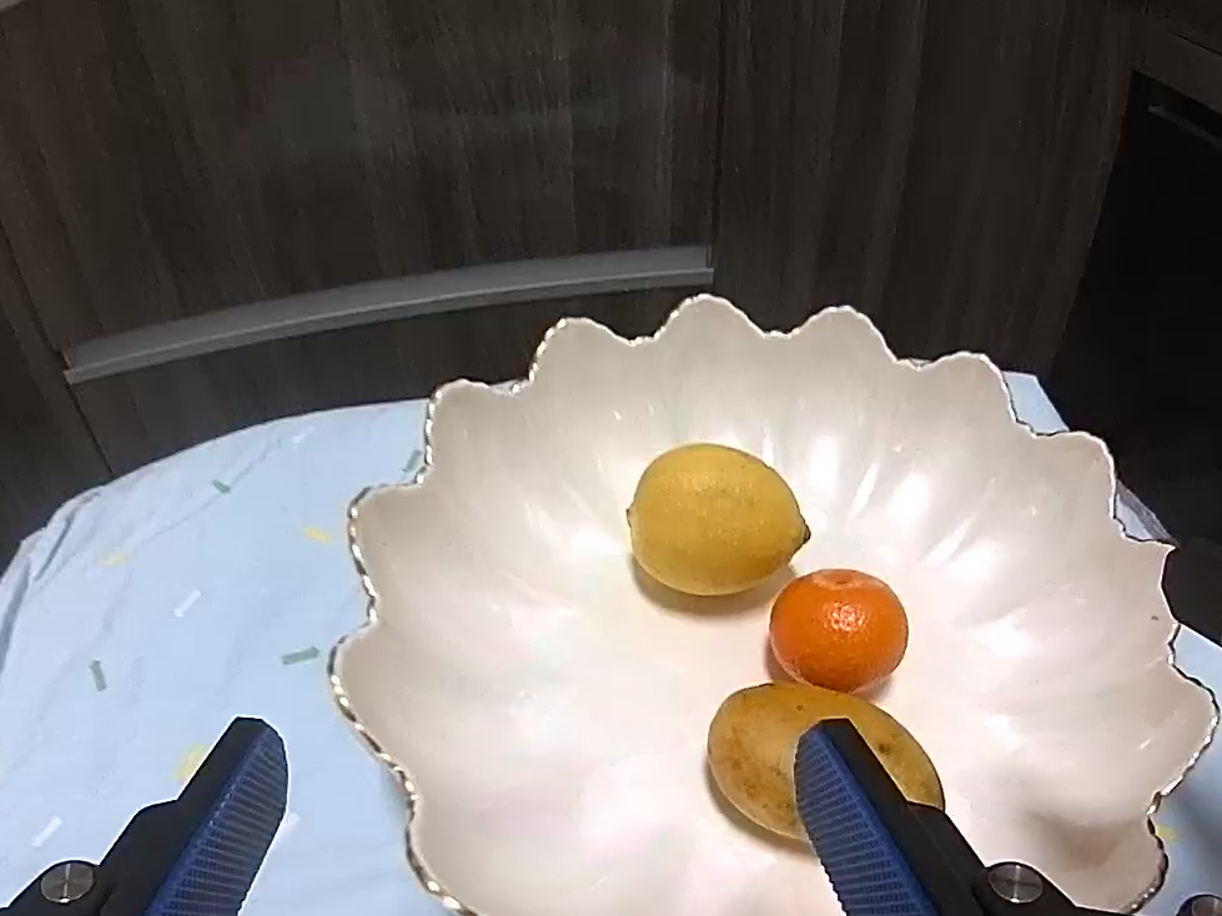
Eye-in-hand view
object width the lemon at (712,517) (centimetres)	5.8
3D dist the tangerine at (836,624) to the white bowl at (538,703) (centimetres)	10.3
